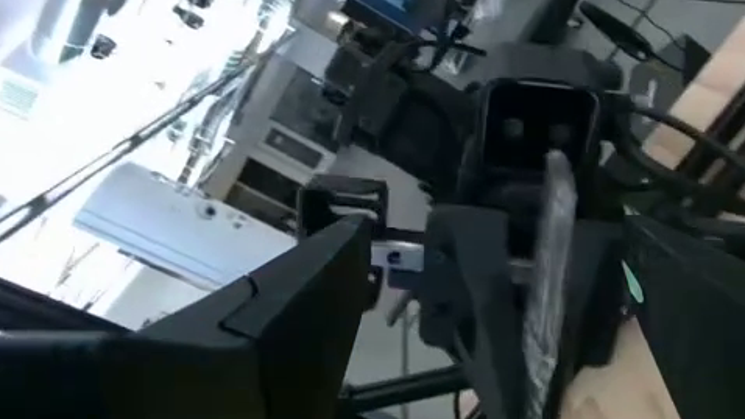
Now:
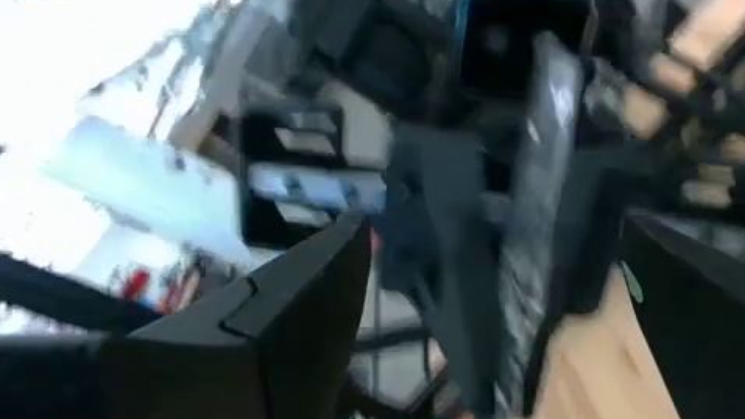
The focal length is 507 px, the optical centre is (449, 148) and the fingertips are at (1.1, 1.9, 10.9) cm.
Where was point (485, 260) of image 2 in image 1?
[512, 317]
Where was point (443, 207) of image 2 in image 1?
[474, 270]
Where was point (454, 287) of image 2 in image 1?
[485, 338]
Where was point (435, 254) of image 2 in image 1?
[469, 311]
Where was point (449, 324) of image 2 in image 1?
[481, 367]
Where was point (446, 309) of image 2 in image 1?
[478, 357]
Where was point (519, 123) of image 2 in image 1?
[539, 198]
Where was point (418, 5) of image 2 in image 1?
[447, 84]
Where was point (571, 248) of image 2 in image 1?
[581, 298]
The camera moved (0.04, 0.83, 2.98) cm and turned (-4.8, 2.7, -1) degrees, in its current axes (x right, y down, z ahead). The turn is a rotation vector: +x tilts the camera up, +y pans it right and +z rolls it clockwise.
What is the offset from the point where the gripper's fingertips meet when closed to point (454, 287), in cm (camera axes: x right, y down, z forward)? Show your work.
Same point in image 1: (485, 338)
Lens distortion: small
With the camera's turn undone = (485, 338) rotated by (4.8, -2.7, 1) degrees = (458, 291)
Shift in x = 458 − 454 = 4 px, too small to triangulate
Estimated depth ≈ 11.7 cm
Right of the camera = (x − centre x) × depth / focal length = (454 − 449) × 11.7 / 507 = 0.1 cm
Down from the camera = (y − centre y) × depth / focal length = (287 − 148) × 11.7 / 507 = 3.2 cm
Offset = (right, down, depth) − fingertips = (0.1, 3.2, 11.7) − (1.1, 1.9, 10.9) = (-1.0, 1.3, 0.8) cm
Is that point where the fingertips would close? maybe
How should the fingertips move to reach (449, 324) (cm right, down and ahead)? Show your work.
Same point in image 1: (481, 367)
Lens distortion: small
With the camera's turn undone = (481, 367) rotated by (4.8, -2.7, 1) degrees = (453, 318)
Shift in y = 318 − 324 = -6 px, too small to triangulate
Estimated depth ≈ 11.5 cm
Right of the camera = (x − centre x) × depth / focal length = (449 − 449) × 11.5 / 507 = 0.0 cm
Down from the camera = (y − centre y) × depth / focal length = (324 − 148) × 11.5 / 507 = 4.0 cm
Offset = (right, down, depth) − fingertips = (0.0, 4.0, 11.5) − (1.1, 1.9, 10.9) = (-1.1, 2.1, 0.6) cm
Is that point where the fingertips would close? no
